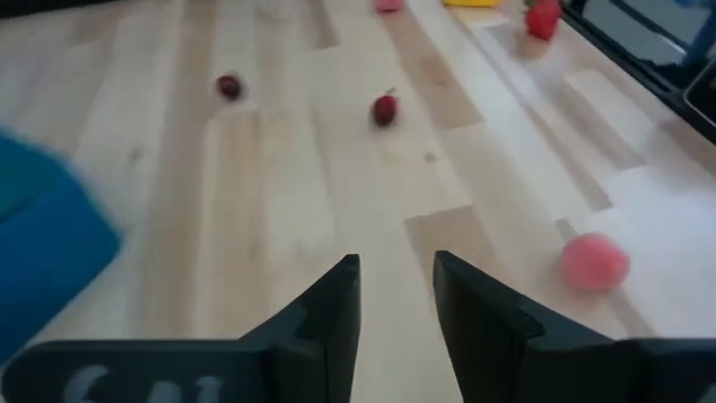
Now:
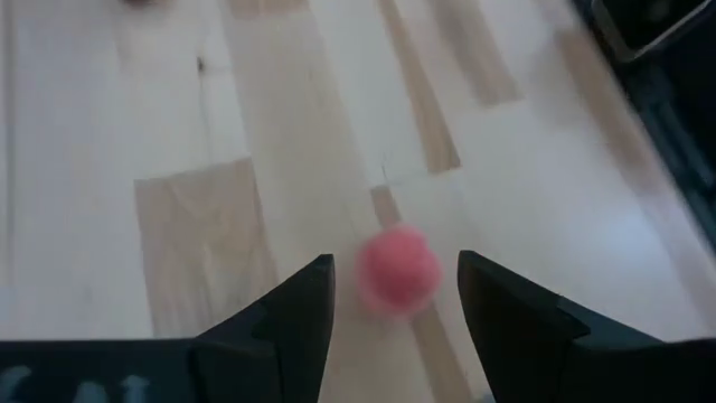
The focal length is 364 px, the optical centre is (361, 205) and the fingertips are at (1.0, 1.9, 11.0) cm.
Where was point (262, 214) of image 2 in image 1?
[487, 236]
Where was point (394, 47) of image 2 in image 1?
[546, 140]
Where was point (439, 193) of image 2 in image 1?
[603, 223]
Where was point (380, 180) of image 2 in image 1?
[560, 216]
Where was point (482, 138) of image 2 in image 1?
[625, 189]
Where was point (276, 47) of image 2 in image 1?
[472, 144]
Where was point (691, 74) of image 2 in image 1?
out of view
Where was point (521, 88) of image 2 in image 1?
[645, 158]
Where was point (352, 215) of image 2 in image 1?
[545, 236]
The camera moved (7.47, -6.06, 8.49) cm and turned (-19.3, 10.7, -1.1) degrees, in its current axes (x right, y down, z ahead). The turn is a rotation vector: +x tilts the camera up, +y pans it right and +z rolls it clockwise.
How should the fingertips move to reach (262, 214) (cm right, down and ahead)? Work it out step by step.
In image 1: (487, 236)
Lens distortion: small
Without the rotation = (487, 236) rotated by (19.3, -10.7, 1.1) degrees = (417, 114)
Shift in x = 417 − 262 = 155 px
Pixels from centre = 417 − 361 = 56 px
Depth = (focal length × move right − pixels from centre × move ahead) ÷ shift = (364 × 7.47 − 56 × 8.49) ÷ 155 = (2719.08 − 475.44) ÷ 155 = 2243.64 ÷ 155 = 14.5 cm
Right of the camera = (x − centre x) × depth ÷ focal length = (262 − 361) × 14.5 ÷ 364 = -3.9 cm
Down from the camera = (y − centre y) × depth ÷ focal length = (214 − 205) × 14.5 ÷ 364 = 0.4 cm
From the fingertips = (right, down, depth) − fingertips = (-3.9, 0.4, 14.5) − (1.0, 1.9, 11.0) = (-4.9, -1.5, 3.5) cm
Between the fingers? no
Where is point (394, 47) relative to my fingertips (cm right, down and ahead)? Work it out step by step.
In image 1: (546, 140)
Lens distortion: small
Without the rotation = (546, 140) rotated by (19.3, -10.7, 1.1) degrees = (486, 14)
Shift in x = 486 − 394 = 92 px
Pixels from centre = 486 − 361 = 125 px
Depth = (focal length × move right − pixels from centre × move ahead) ÷ shift = (364 × 7.47 − 125 × 8.49) ÷ 92 = (2719.08 − 1061.25) ÷ 92 = 1657.83 ÷ 92 = 18.0 cm
Right of the camera = (x − centre x) × depth ÷ focal length = (394 − 361) × 18.0 ÷ 364 = 1.6 cm
Down from the camera = (y − centre y) × depth ÷ focal length = (47 − 205) × 18.0 ÷ 364 = -7.8 cm
From the fingertips = (right, down, depth) − fingertips = (1.6, -7.8, 18.0) − (1.0, 1.9, 11.0) = (0.6, -9.7, 7.0) cm
Between the fingers? no
